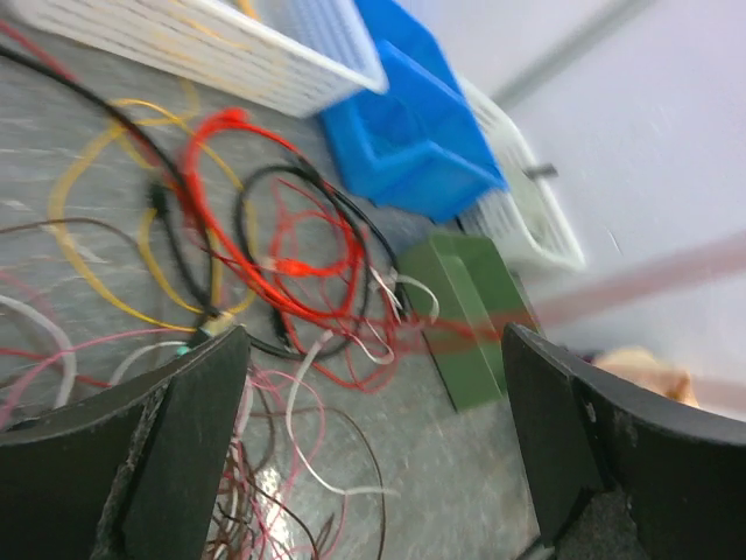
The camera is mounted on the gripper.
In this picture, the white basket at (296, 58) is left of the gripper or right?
The white basket at (296, 58)? left.

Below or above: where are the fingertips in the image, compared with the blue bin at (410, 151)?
In the image, the fingertips are below the blue bin at (410, 151).

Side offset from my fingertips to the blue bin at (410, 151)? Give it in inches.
About 1.4 inches right.

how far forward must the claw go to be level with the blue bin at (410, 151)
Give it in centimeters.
33.8 centimeters or so.

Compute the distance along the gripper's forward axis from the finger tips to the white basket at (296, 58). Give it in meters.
0.325 meters along the approach axis.

